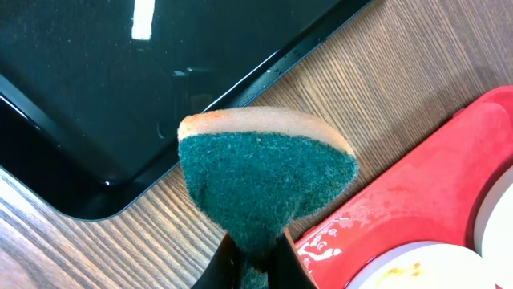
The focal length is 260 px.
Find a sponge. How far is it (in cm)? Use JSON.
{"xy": [269, 164], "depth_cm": 7.0}
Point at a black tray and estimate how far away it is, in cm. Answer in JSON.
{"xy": [88, 197], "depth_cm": 15.9}
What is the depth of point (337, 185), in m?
0.08
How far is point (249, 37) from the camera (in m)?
0.18
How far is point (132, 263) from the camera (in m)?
0.20
